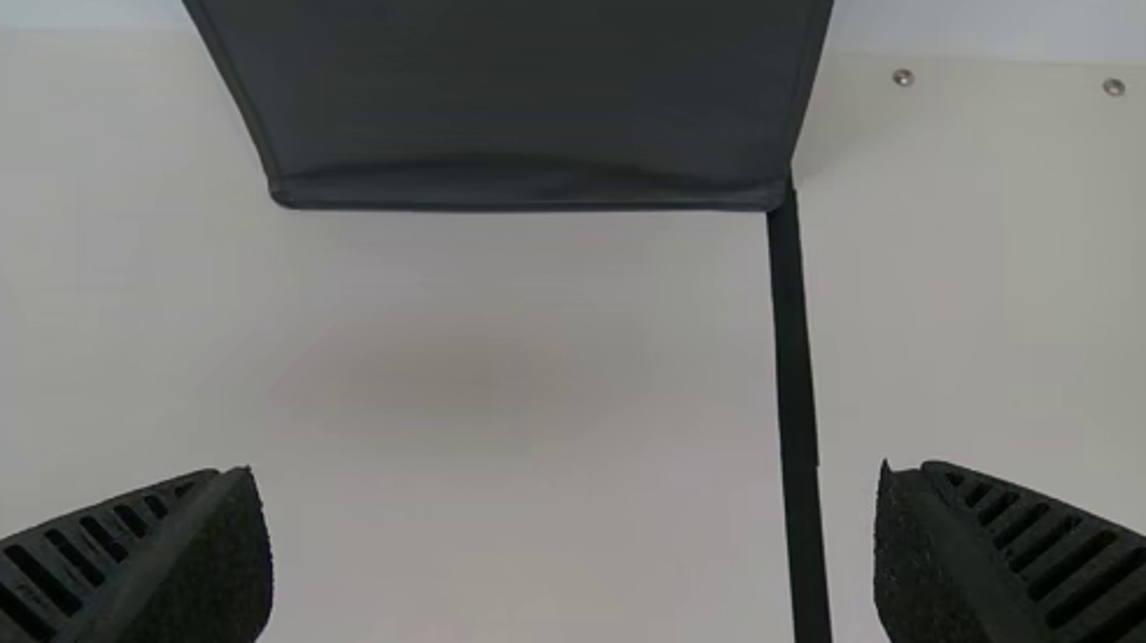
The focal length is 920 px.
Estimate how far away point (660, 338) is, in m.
0.50
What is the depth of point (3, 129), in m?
0.54
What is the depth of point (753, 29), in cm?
41.9
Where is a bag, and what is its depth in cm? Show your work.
Position in the image: (499, 43)
Opposite edges: (206, 41), (821, 41)
Apparent size = 821 - 206 = 615 px
Physical size ≈ 29.0 cm
Distance from the camera = focal length × physical size / apparent size = 920 × 29.0 / 615 = 43.4 cm
